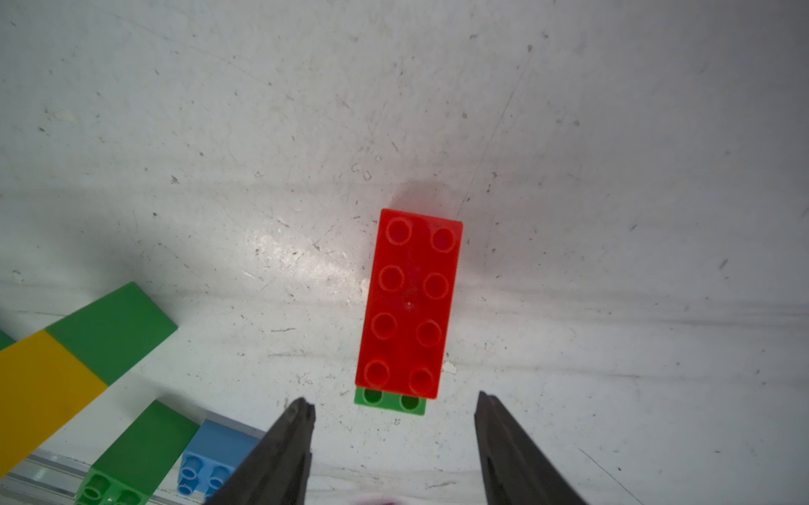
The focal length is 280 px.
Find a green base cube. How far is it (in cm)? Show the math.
Position in the image: (383, 402)
Opposite edges: (355, 395), (425, 407)
Size in pixels = √((425 - 355)² + (407 - 395)²) = 71 px
Real size ≈ 3.0 cm
Depth = focal length · real size / size in pixels = 280 · 3.0 / 71 = 11.8 cm
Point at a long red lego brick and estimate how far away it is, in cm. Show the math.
Position in the image: (411, 290)
Opposite edges: (395, 392), (422, 215)
Size in pixels = √((422 - 395)² + (392 - 215)²) = 179 px
Real size ≈ 6.2 cm
Depth = focal length · real size / size in pixels = 280 · 6.2 / 179 = 9.7 cm
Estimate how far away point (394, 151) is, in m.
0.116
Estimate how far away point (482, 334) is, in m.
0.144
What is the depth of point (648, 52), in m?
0.100
